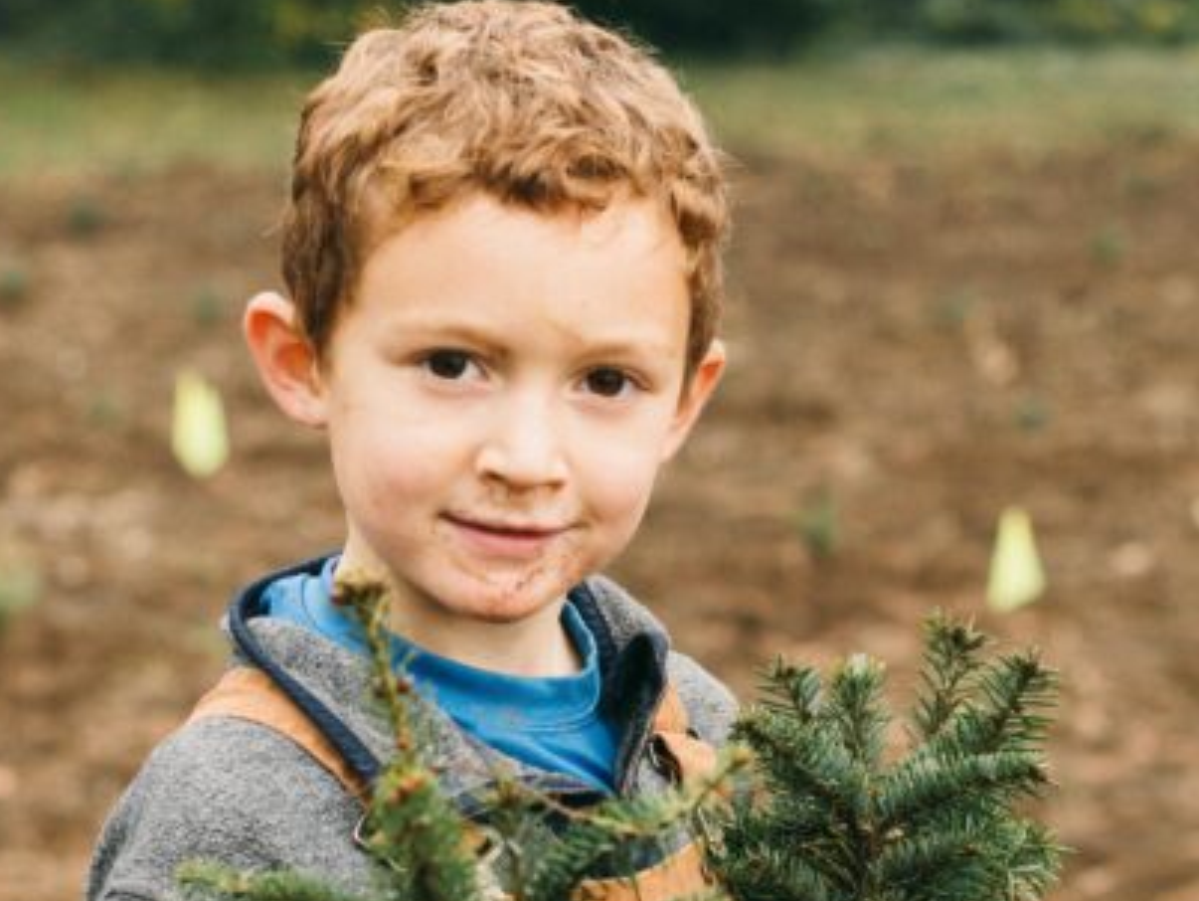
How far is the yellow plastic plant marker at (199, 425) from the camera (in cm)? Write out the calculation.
Edges: (196, 370), (196, 480)
Physical size parallel to the image plane ≈ 24.8 cm
Apparent size = 480 − 370 = 110 px
Focal length ≈ 2790 px
Distance = focal length × physical size ÷ apparent size = 2790 × 24.8 ÷ 110 = 629.0 cm
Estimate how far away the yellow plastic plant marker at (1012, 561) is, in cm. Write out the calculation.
Edges: (1023, 508), (1008, 615)
Physical size parallel to the image plane ≈ 17.6 cm
Apparent size = √((1023 − 1008)² + (615 − 508)²) = 108 px
Distance = focal length × physical size ÷ apparent size = 2790 × 17.6 ÷ 108 = 454.7 cm
